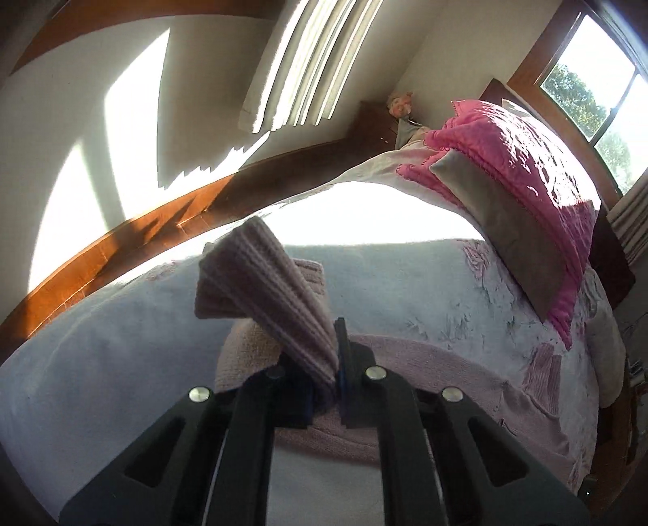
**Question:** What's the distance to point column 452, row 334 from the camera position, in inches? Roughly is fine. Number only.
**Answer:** 12

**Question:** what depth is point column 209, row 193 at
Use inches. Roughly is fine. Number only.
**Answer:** 38

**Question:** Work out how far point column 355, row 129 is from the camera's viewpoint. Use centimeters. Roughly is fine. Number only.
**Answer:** 145

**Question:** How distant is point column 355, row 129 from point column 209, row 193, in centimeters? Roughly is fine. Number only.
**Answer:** 104

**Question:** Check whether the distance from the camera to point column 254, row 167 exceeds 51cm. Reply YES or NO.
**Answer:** YES

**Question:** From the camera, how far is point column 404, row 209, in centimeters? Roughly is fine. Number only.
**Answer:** 43

